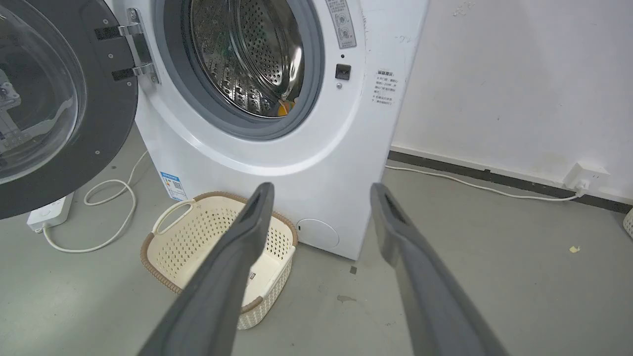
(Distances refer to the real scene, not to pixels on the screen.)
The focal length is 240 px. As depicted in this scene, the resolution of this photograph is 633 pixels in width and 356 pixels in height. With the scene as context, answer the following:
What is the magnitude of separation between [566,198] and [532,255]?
0.363 meters

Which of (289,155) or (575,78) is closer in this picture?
(289,155)

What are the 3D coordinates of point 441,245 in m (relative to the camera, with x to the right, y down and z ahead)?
(0.375, 0.202, 0.710)

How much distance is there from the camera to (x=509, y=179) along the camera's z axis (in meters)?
0.887

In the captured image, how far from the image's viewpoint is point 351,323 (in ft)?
1.779

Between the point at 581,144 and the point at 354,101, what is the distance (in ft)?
2.969

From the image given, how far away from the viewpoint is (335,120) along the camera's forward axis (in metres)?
0.427

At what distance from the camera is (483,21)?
66.1 centimetres

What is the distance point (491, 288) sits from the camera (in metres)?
0.610

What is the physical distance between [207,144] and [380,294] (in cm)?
55.9

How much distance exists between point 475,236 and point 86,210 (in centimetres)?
124.7

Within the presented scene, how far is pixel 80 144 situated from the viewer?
0.443m

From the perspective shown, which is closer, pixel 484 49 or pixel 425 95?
pixel 484 49

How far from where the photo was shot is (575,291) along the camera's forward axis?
0.601 m

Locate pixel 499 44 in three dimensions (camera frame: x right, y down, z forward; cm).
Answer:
(53.7, -38.9, 67.9)

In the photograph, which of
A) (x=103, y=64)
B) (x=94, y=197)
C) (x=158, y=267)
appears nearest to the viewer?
(x=103, y=64)

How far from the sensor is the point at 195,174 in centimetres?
64.2

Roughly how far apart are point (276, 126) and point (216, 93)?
213 millimetres

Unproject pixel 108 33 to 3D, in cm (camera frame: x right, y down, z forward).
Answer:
(-37.2, -25.9, 41.5)

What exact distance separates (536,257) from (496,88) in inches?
20.76

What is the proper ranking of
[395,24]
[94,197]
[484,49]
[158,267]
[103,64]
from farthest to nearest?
[94,197]
[484,49]
[158,267]
[103,64]
[395,24]

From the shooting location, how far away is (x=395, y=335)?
0.525 metres
